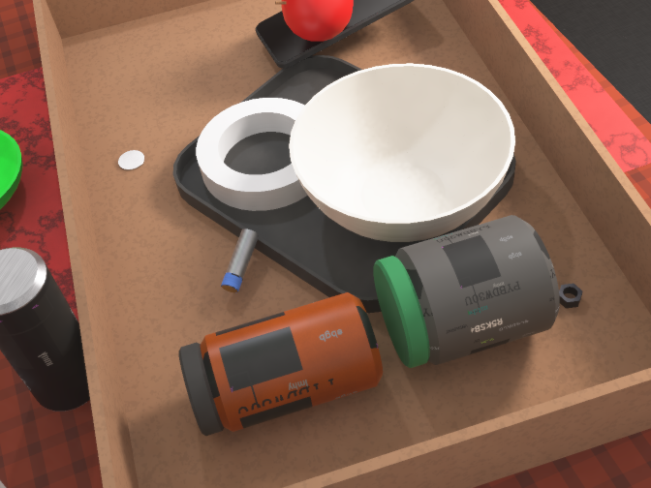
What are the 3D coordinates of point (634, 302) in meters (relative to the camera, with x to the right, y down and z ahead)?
(0.229, 0.043, 0.650)

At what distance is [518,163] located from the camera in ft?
2.454

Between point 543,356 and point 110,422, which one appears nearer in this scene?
point 110,422

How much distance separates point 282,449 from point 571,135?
32.9 centimetres

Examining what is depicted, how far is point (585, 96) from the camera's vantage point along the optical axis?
0.795m

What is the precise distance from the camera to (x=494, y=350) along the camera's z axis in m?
0.636

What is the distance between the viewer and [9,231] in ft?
2.487

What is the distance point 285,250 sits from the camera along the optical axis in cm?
70.9

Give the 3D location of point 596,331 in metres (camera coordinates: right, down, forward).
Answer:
(0.197, 0.064, 0.638)

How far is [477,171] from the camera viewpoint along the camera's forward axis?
2.348ft

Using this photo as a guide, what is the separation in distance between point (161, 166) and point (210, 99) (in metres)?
0.093

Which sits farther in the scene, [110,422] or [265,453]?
[265,453]

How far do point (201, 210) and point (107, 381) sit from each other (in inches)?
7.75

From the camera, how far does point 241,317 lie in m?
0.676

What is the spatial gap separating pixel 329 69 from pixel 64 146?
0.875ft

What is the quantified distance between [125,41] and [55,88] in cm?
16.1

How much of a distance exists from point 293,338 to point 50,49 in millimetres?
407

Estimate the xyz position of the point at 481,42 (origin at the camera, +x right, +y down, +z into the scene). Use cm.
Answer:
(14.7, -18.9, 82.1)

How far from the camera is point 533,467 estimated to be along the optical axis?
1.906 feet

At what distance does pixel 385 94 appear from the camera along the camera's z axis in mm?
746
